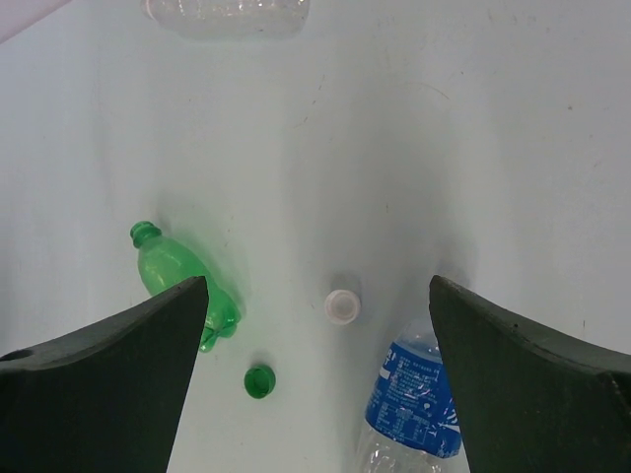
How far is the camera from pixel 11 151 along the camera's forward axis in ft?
1.993

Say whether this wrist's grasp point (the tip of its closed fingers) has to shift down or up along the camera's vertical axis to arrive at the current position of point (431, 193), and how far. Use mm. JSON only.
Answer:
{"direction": "up", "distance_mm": 56}

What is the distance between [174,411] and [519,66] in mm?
346

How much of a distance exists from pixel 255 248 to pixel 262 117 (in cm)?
14.1

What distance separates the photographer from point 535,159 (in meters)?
0.302

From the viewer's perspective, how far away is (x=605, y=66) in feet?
0.946

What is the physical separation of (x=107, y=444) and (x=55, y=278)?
0.559 m

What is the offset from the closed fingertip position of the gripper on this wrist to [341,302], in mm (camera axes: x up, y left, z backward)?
(-40, -21, -199)

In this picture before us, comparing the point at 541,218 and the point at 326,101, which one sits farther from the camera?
the point at 326,101

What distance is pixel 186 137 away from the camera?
456 mm

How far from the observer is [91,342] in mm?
83

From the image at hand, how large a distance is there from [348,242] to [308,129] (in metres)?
0.124

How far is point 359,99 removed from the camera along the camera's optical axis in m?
0.369

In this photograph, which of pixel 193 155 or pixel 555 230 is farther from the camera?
pixel 193 155

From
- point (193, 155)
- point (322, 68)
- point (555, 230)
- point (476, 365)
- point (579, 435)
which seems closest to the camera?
point (579, 435)

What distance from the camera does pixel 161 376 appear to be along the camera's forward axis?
106 mm

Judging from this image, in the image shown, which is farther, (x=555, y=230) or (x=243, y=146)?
(x=243, y=146)

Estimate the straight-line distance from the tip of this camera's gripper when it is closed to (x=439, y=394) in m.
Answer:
0.173

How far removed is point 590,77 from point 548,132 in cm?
4.9

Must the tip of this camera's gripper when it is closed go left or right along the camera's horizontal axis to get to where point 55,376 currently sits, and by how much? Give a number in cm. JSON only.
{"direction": "left", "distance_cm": 4.3}

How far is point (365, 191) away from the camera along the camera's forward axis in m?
0.358

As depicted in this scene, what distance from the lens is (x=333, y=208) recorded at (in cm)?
37.0

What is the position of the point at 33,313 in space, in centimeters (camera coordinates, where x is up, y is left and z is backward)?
(-10.8, 41.3, -54.8)

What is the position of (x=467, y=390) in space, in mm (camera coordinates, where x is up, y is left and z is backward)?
(-44, -43, -111)

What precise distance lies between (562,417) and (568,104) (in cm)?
30.6

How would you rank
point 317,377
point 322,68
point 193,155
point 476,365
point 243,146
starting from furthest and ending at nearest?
point 193,155
point 243,146
point 322,68
point 317,377
point 476,365

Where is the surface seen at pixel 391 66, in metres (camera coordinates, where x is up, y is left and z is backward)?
(0.161, -0.067, -0.358)
